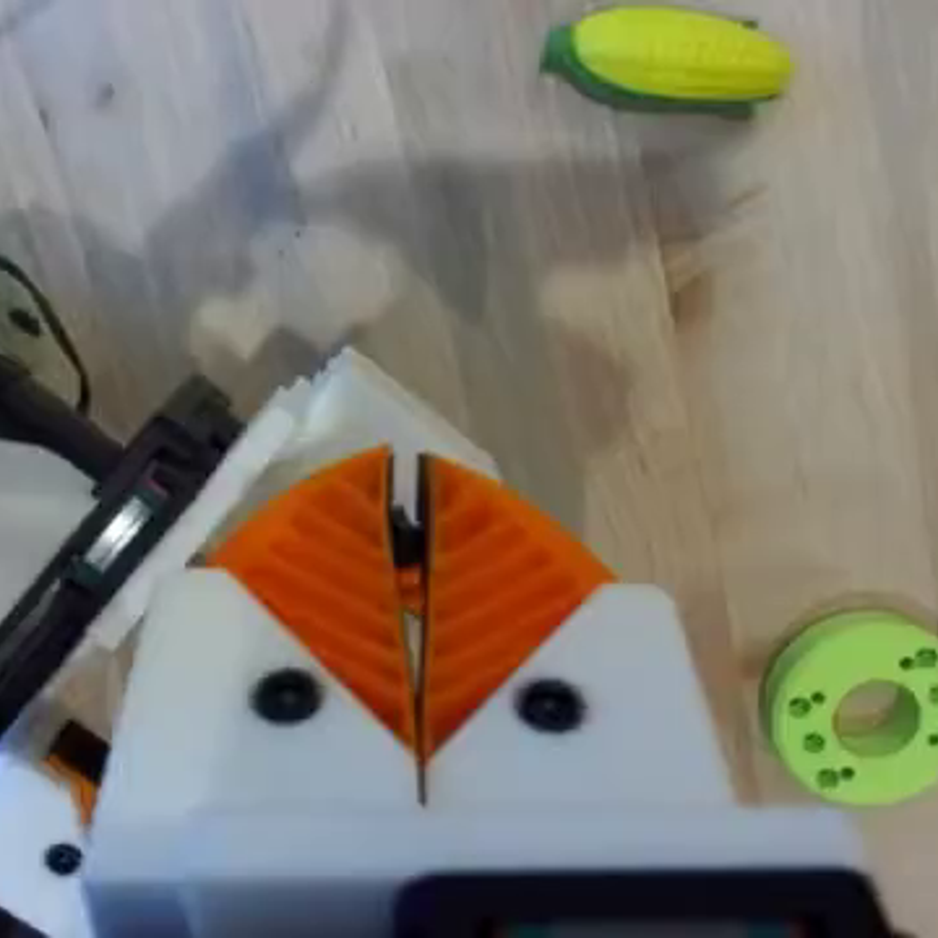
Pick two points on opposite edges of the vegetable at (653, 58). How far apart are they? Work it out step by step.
Real size ~ 9.1 cm
Edges: (543, 52), (793, 67)
Size in the image = sqrt((793 - 543)**2 + (67 - 52)**2) = 250 px
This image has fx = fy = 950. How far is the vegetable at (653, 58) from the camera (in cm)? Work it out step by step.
Depth = focal length * real size / size in the image = 950 * 9.1 / 250 = 34.6 cm
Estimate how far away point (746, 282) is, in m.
0.390
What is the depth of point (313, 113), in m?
0.376
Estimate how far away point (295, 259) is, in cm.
39.0
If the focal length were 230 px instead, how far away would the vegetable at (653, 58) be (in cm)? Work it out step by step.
Depth = focal length * real size / size in the image = 230 * 9.1 / 250 = 8.4 cm
